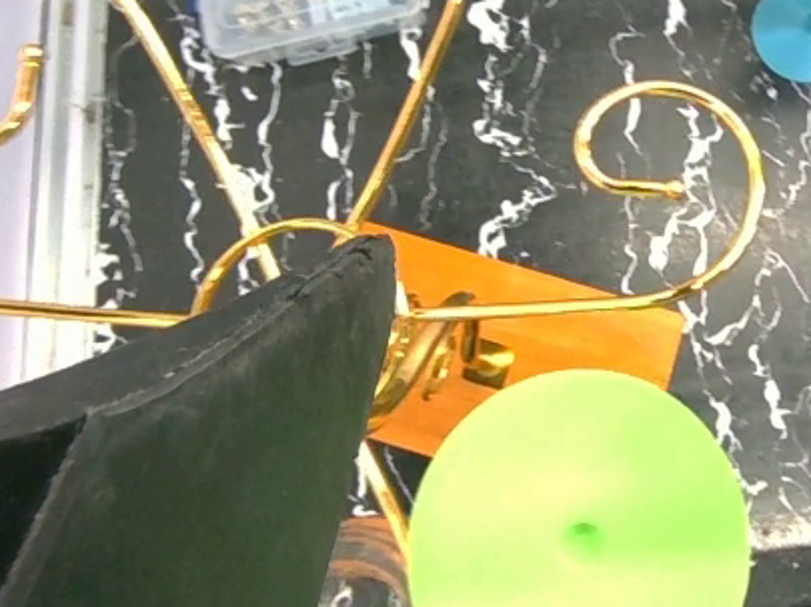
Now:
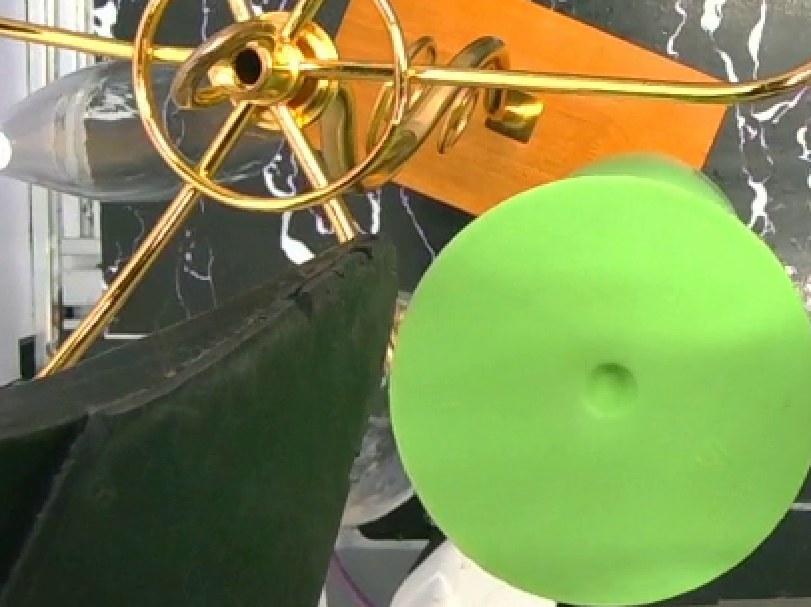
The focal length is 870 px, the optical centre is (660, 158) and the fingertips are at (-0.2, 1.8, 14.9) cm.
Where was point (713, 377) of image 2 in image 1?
[664, 524]
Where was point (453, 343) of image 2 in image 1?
[454, 522]
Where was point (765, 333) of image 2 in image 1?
[703, 484]
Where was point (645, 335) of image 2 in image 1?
[607, 495]
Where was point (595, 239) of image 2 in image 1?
[560, 419]
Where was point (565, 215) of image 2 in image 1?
[538, 401]
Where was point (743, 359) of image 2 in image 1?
[689, 508]
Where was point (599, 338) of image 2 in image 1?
[570, 502]
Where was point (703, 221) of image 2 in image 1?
[651, 399]
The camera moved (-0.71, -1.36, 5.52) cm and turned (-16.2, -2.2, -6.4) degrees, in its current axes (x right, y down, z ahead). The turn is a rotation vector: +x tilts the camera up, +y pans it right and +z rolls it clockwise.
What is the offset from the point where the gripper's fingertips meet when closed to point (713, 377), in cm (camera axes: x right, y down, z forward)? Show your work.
Same point in image 1: (664, 524)
Lens distortion: small
Without the rotation = (664, 524) rotated by (16.2, 2.2, 6.4) degrees = (671, 260)
Disparity in y = 260 - 377 = -117 px
Pixels from centre = 260 - 158 = 102 px
Depth = (focal length × move down - pixels from centre × move ahead) / disparity = (870 × (-1.36) - 102 × 5.52) / (-117) = (-1183.2 - 563.04) / (-117) = -1746.24 / (-117) = 14.9 cm
Right of the camera = (x - centre x) × depth / focal length = (713 - 660) × 14.9 / 870 = 0.9 cm
Down from the camera = (y - centre y) × depth / focal length = (377 - 158) × 14.9 / 870 = 3.8 cm
Offset = (right, down, depth) - fingertips = (0.9, 3.8, 14.9) - (-0.2, 1.8, 14.9) = (1.1, 2.0, 0.0) cm
Between the fingers? maybe
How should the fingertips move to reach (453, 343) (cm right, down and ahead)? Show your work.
Same point in image 1: (454, 522)
Lens distortion: small
Without the rotation = (454, 522) rotated by (16.2, 2.2, 6.4) degrees = (479, 235)
Disparity in y = 235 - 343 = -108 px
Pixels from centre = 235 - 158 = 77 px
Depth = (focal length × move down - pixels from centre × move ahead) / disparity = (870 × (-1.36) - 77 × 5.52) / (-108) = (-1183.2 - 425.04) / (-108) = -1608.24 / (-108) = 14.9 cm
Right of the camera = (x - centre x) × depth / focal length = (453 - 660) × 14.9 / 870 = -3.5 cm
Down from the camera = (y - centre y) × depth / focal length = (343 - 158) × 14.9 / 870 = 3.2 cm
Offset = (right, down, depth) - fingertips = (-3.5, 3.2, 14.9) - (-0.2, 1.8, 14.9) = (-3.3, 1.4, 0.0) cm
Between the fingers? maybe
